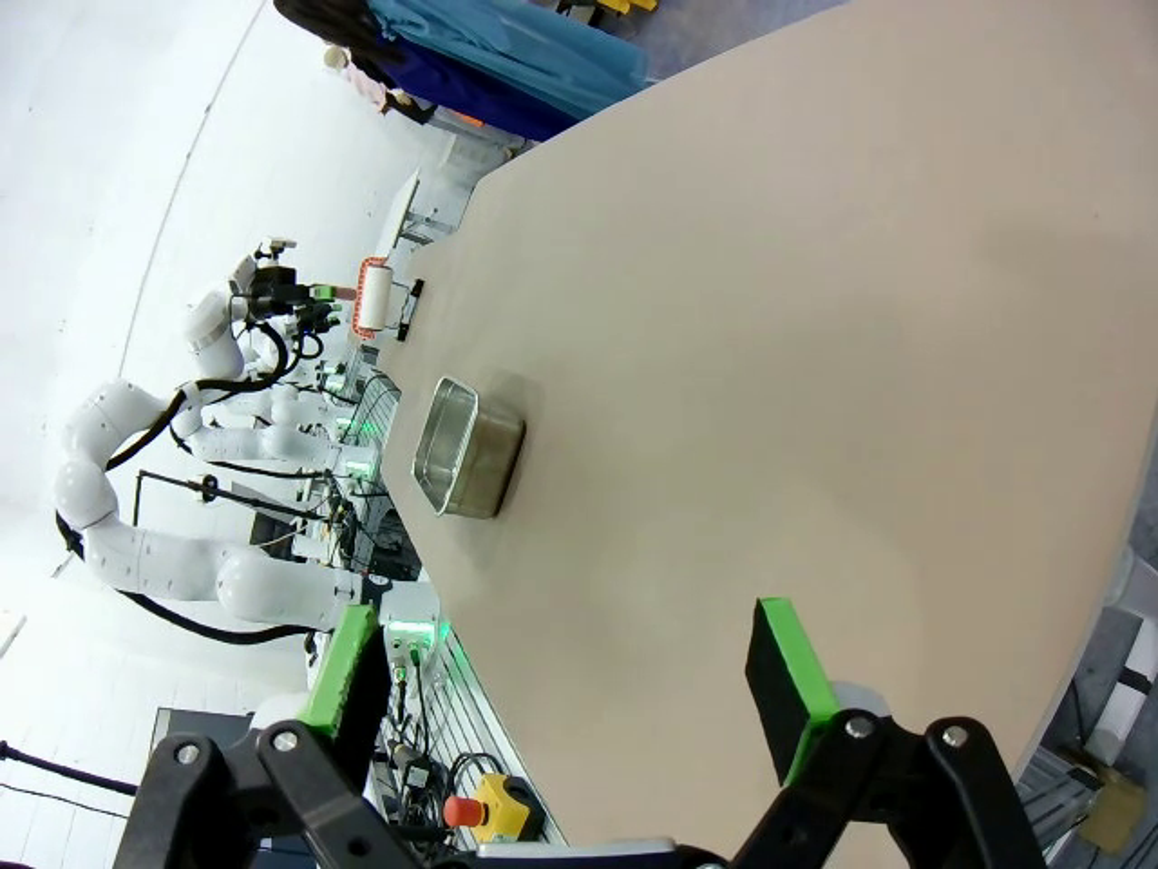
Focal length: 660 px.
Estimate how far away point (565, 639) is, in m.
0.463
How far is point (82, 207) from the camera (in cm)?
363.9
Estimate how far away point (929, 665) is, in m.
0.222
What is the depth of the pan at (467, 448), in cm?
62.8
